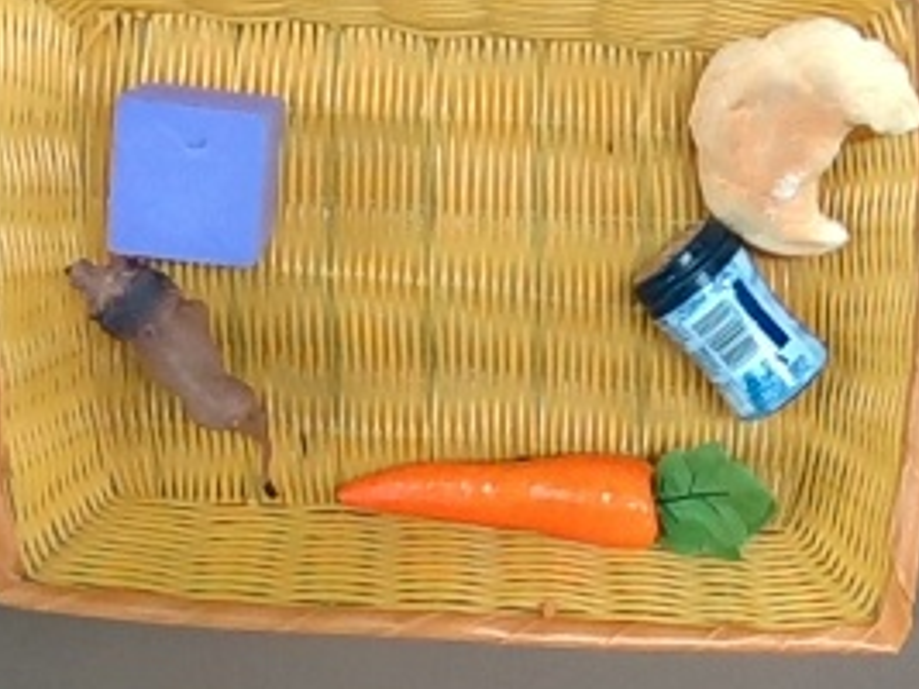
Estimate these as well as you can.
With only a small cloth at hand, which would be harder to cover completely, the purple cube @ 191,153 or the yellow wicker tray @ 483,84? Answer in JSON. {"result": "the yellow wicker tray"}
Which side of the image is free of the purple cube @ 191,153, right or left? Answer in JSON. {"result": "right"}
If the items were numbered upward starting from the bottom of the picture, which of the carrot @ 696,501 or the purple cube @ 191,153 gets the larger number? Answer in JSON. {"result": "the purple cube"}
Printed on a clear overhead transparency and flipped over, which side of the carrot would the purple cube @ 191,153 show up on, right or left? Answer in JSON. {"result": "right"}
Suppose the yellow wicker tray @ 483,84 and the purple cube @ 191,153 traded containers that were each made to measure. Which would end up not fitting, the purple cube @ 191,153 or the yellow wicker tray @ 483,84? Answer in JSON. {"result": "the yellow wicker tray"}
